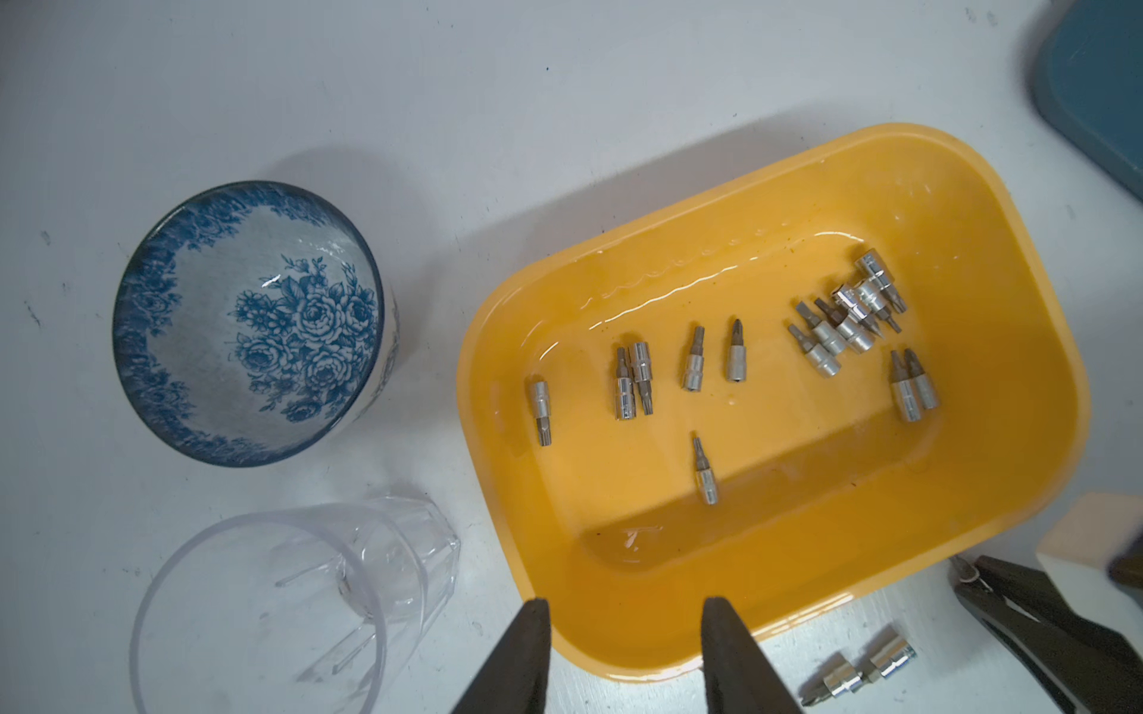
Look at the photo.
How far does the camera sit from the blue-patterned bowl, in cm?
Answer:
Approx. 20.9 cm
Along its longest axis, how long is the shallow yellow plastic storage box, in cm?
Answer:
Approx. 25.7 cm
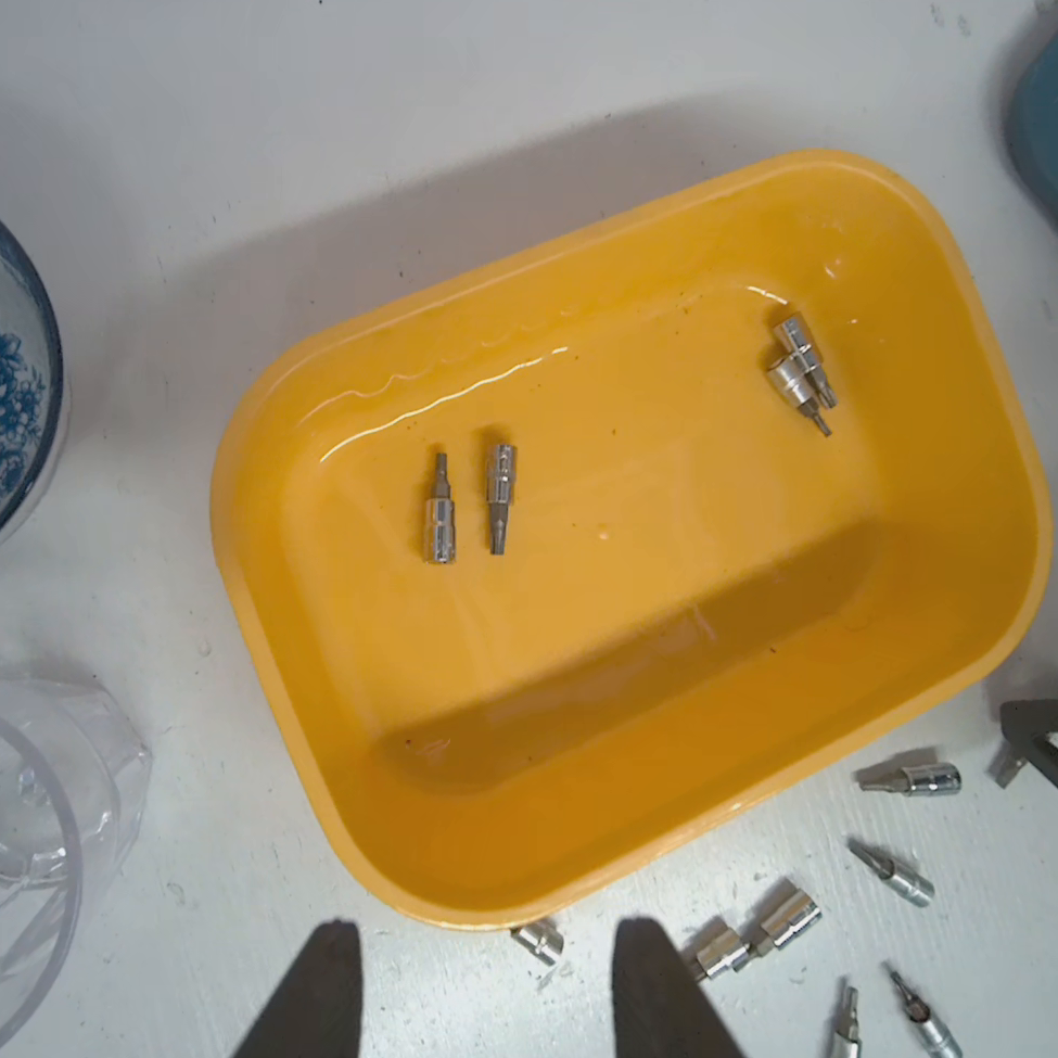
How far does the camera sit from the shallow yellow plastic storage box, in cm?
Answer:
Approx. 28.7 cm
